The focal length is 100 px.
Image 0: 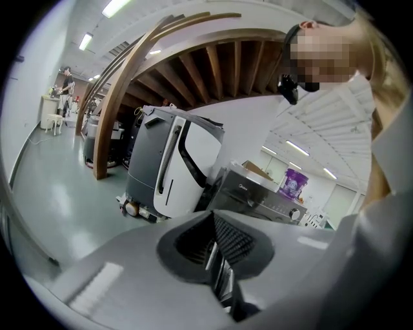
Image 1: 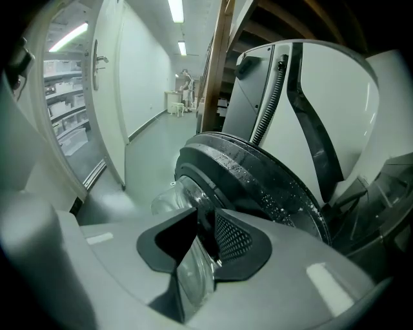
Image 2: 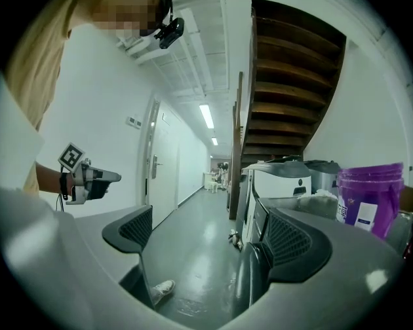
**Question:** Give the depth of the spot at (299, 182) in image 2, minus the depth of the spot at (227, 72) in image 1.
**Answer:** -1.5 ft.

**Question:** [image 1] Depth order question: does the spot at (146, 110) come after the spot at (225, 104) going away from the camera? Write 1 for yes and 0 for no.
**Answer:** 1

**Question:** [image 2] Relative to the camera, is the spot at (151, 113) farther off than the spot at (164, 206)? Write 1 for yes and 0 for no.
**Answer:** 0

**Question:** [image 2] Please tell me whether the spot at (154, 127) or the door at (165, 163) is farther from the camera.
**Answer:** The door at (165, 163).

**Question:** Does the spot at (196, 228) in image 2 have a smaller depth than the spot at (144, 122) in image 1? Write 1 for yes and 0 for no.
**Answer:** 1

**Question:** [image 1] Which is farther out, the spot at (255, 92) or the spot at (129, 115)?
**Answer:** The spot at (129, 115).

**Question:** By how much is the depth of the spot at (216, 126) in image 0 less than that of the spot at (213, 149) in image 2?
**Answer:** 11.2 ft.

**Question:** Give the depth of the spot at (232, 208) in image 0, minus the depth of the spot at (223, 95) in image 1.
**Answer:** -2.8 ft.

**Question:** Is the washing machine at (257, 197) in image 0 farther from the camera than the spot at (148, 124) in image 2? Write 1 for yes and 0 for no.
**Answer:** 0

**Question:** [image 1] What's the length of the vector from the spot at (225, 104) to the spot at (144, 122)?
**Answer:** 5.5 ft.

